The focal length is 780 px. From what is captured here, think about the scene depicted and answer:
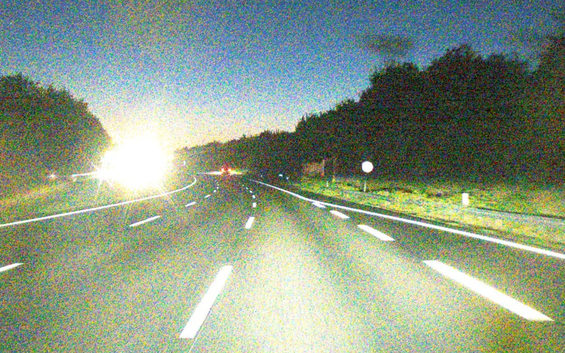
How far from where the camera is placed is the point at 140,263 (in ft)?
45.9

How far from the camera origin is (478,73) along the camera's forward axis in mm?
44261

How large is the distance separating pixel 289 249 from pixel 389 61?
2182 inches

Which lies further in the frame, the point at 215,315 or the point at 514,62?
the point at 514,62

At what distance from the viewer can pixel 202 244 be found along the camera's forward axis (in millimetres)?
18115

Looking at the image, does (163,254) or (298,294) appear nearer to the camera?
(298,294)

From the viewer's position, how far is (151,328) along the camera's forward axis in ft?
26.6

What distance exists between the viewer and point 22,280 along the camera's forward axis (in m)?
11.6

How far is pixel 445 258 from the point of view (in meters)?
15.2

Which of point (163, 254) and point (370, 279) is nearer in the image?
point (370, 279)

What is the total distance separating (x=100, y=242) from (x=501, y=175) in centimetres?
2242

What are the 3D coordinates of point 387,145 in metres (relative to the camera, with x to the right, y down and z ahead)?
(9.02, -2.54, 67.32)

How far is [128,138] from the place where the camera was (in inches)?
2318

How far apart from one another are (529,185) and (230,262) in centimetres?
2167

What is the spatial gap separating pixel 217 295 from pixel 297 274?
2.69 metres

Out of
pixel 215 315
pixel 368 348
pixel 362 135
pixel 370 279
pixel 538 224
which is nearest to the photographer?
pixel 368 348

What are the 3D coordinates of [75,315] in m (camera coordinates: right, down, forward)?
(-2.28, 1.46, 8.74)

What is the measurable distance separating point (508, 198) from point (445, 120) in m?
22.2

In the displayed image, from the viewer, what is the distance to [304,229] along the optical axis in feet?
76.5

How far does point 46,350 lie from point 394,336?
3.24m

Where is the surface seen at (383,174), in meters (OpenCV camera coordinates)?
(8.89, -0.20, 68.95)

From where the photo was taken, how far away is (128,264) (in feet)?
46.0

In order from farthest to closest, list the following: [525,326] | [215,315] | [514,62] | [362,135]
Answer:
[362,135] → [514,62] → [215,315] → [525,326]
